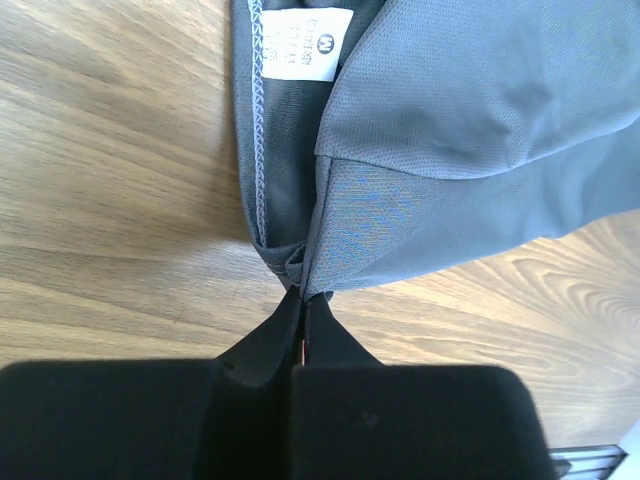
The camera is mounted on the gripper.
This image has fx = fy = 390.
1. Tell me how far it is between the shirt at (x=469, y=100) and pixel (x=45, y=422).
Around 19.7 centimetres
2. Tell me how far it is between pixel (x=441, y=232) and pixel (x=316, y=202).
Around 7.8 centimetres
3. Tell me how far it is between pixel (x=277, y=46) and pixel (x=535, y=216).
Around 19.4 centimetres
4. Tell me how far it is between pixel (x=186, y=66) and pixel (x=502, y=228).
Around 19.2 centimetres
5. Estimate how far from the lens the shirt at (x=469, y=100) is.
Around 18.4 centimetres
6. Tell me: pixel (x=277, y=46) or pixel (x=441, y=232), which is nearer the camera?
Pixel (x=277, y=46)
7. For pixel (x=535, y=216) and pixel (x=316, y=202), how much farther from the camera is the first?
Around 7.7 centimetres
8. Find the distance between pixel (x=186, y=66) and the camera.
Around 12.9 centimetres
